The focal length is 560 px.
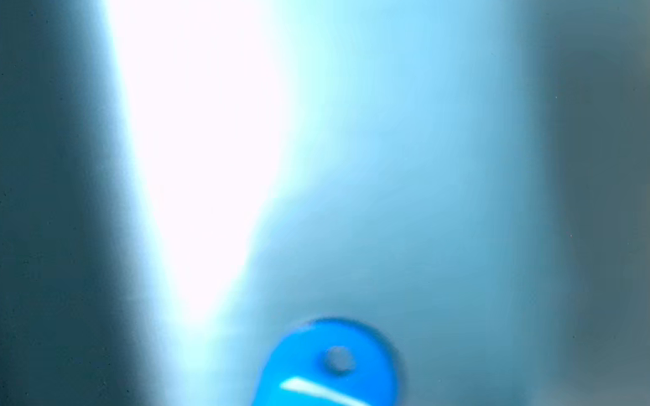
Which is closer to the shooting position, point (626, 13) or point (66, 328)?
point (626, 13)

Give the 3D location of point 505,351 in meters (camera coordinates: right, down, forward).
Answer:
(0.030, 0.023, 0.091)

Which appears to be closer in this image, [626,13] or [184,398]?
[626,13]

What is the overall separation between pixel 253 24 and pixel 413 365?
5.5cm

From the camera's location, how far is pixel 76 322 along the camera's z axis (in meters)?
0.096

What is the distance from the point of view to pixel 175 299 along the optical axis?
0.093m

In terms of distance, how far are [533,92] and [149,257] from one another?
62 mm

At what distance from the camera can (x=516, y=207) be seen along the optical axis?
0.084 m

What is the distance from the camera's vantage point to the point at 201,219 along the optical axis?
0.090 metres

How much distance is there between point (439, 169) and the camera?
0.275 ft

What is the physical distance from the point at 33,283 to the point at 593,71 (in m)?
0.089

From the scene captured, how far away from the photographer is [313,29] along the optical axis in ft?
0.264

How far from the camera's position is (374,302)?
3.57 inches

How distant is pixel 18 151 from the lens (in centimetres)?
9.0

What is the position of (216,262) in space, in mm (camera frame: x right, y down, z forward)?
(-16, 8, 91)

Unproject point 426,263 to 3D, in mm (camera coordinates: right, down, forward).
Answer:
(16, 9, 88)

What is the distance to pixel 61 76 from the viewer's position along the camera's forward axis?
0.087 metres

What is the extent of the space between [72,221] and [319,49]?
1.73 inches

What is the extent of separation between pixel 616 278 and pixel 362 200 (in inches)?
1.68
